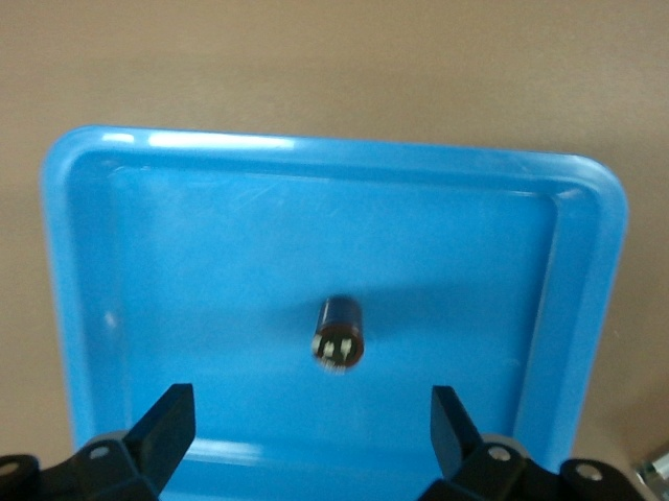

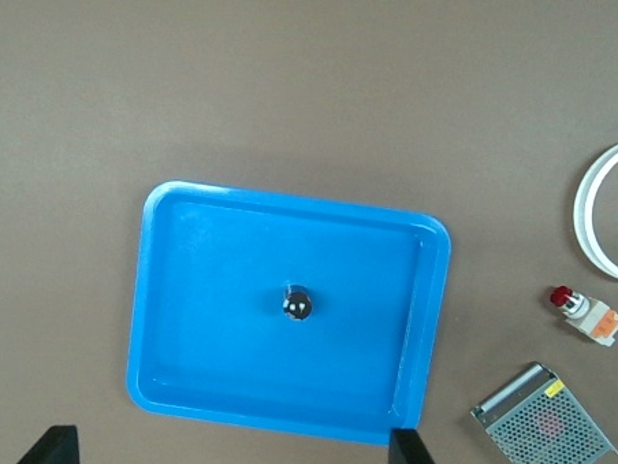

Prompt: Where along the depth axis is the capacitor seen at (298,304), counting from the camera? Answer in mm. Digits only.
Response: 554

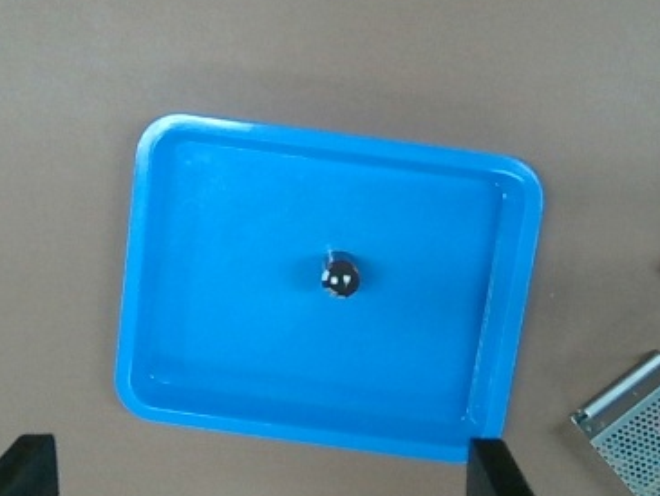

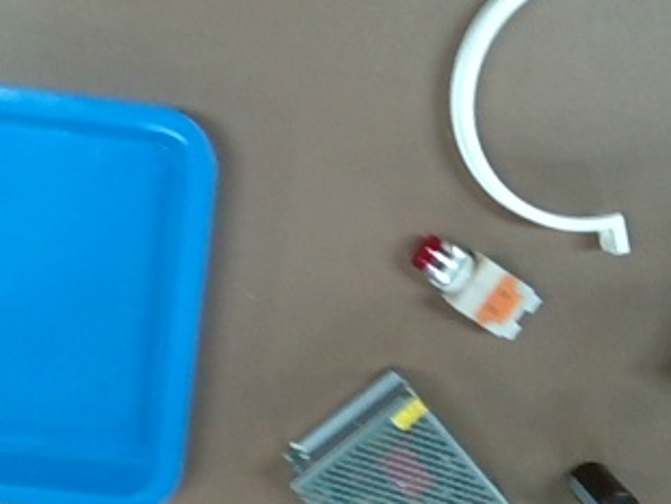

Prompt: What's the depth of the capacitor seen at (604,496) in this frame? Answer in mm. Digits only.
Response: 559

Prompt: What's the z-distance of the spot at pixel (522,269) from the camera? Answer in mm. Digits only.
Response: 564

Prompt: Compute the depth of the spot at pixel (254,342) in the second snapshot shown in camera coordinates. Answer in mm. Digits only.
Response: 610

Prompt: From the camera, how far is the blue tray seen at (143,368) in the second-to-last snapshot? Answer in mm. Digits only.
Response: 616

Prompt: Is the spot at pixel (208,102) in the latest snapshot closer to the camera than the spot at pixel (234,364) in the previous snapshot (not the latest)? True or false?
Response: true

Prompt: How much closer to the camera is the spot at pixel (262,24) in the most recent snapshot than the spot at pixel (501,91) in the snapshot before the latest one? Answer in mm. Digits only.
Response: 81

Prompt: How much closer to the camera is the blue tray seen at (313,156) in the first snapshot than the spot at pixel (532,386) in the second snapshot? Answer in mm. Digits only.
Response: 382

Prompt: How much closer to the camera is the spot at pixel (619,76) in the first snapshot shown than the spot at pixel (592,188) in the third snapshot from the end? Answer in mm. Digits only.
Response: 367

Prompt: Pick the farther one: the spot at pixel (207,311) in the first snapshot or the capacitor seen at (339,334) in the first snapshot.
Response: spot at pixel (207,311) in the first snapshot

